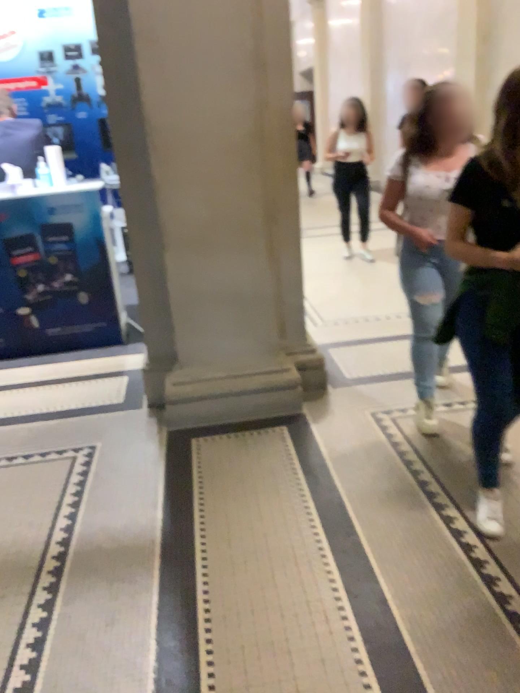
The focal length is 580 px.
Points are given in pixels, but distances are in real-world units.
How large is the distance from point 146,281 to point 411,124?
59.2 inches

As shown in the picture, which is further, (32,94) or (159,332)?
(32,94)

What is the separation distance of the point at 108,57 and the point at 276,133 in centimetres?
86

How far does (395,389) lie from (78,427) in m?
1.74

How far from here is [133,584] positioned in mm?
1997

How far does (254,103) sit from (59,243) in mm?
1923

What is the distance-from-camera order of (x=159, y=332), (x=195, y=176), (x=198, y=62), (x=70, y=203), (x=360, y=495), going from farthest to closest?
(x=70, y=203) → (x=159, y=332) → (x=195, y=176) → (x=198, y=62) → (x=360, y=495)

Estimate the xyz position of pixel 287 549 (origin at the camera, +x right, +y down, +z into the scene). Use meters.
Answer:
(0.09, 0.74, 2.10)

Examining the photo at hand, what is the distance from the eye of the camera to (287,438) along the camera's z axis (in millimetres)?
2865

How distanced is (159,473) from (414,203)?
1687mm

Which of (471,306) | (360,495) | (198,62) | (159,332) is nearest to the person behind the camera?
(471,306)

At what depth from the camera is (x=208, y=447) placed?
284 centimetres

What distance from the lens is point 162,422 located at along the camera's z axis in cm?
304

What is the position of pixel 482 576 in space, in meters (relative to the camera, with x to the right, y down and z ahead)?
(0.73, 0.76, 1.92)

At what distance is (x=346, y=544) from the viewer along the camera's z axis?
82.8 inches

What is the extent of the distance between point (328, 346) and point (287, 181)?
1373 mm

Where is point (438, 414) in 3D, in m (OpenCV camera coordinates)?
(0.86, 0.34, 2.83)

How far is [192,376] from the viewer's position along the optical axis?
119 inches

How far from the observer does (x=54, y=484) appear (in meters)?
2.64

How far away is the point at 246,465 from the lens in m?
2.65

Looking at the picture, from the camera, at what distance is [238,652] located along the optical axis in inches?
67.6

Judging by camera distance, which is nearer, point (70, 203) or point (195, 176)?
point (195, 176)

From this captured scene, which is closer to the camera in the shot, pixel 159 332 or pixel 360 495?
pixel 360 495
